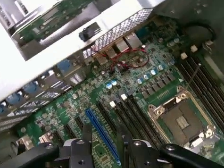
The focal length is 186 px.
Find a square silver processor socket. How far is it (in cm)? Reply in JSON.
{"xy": [181, 119], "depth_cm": 29.2}
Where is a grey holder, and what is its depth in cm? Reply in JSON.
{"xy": [32, 49], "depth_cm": 30.9}
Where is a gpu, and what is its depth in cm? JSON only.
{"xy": [63, 8], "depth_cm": 26.8}
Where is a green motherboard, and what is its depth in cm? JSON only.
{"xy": [138, 93], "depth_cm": 29.9}
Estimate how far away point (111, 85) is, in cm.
29.5
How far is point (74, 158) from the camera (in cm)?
9.1
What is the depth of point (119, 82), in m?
0.303
